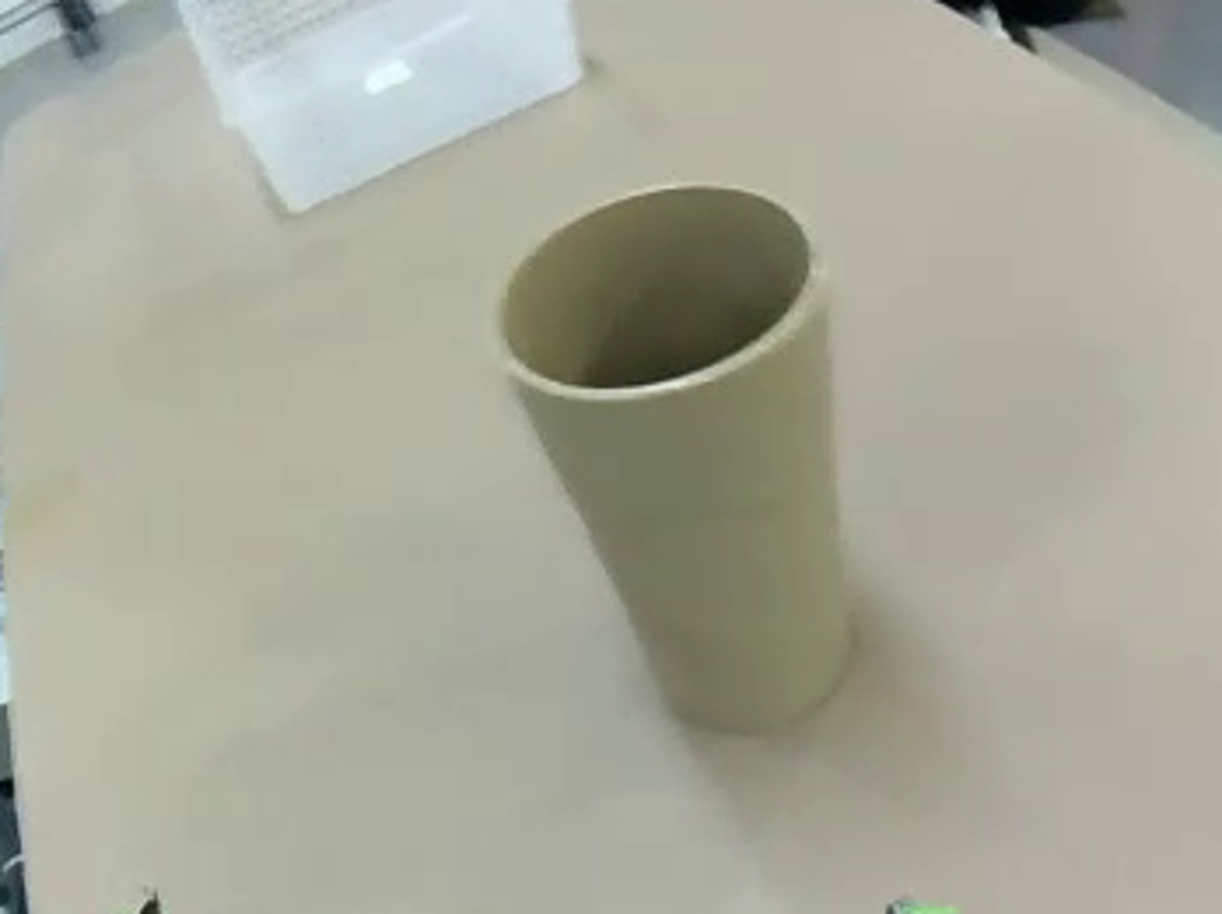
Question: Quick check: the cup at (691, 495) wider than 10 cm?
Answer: No

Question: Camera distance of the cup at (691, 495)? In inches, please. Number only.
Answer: 12.3

